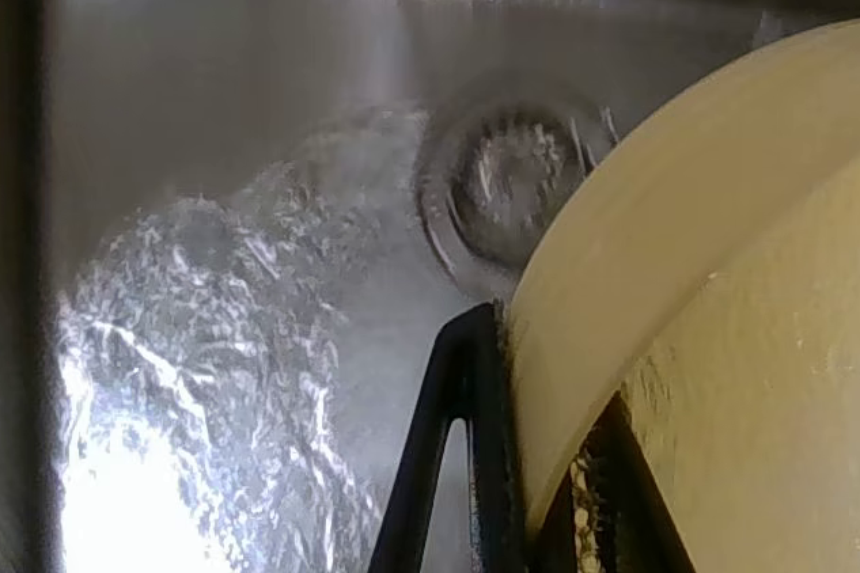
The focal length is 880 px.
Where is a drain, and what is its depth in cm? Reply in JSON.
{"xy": [519, 140], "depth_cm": 46.8}
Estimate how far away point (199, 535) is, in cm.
44.8
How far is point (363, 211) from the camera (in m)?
0.45
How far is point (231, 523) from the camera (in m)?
0.45
